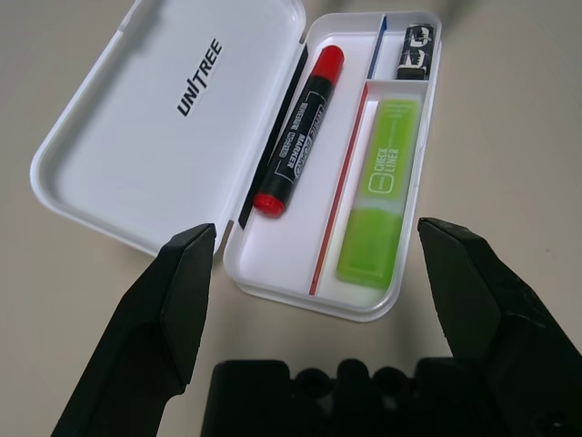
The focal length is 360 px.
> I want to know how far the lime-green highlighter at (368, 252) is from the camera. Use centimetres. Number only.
16.7
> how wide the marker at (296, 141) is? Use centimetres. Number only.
1.7
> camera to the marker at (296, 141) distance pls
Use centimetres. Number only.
20.3
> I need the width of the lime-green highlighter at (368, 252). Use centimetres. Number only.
2.4
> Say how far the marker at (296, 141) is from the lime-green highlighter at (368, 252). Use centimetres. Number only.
7.7
